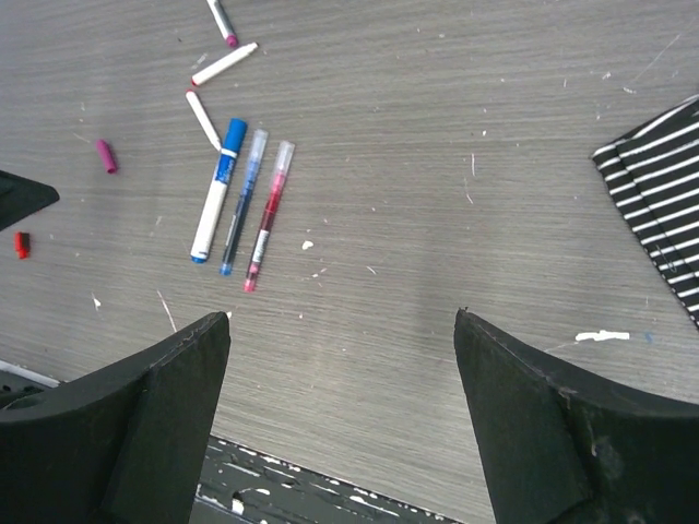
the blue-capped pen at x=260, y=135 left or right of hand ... left
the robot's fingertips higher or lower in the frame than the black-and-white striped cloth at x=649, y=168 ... lower
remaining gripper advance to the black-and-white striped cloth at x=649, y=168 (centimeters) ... 14.2
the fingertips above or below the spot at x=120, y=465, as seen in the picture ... above
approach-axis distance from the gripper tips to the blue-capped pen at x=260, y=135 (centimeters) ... 26.9
